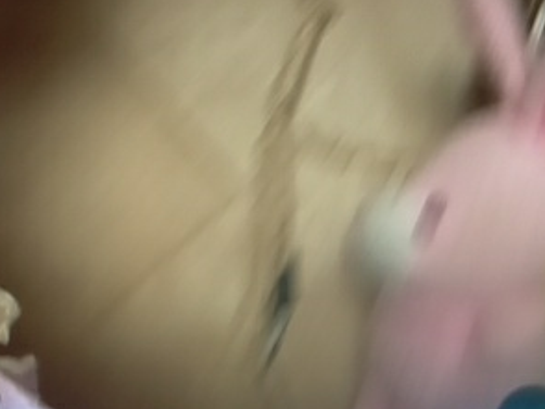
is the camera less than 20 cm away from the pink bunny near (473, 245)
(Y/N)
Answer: Y
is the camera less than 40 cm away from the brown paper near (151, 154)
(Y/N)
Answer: Y
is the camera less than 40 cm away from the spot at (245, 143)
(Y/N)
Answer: Y
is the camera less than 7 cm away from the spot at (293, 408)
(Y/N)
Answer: N
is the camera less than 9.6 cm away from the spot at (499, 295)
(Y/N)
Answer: N
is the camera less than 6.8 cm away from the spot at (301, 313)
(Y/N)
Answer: N
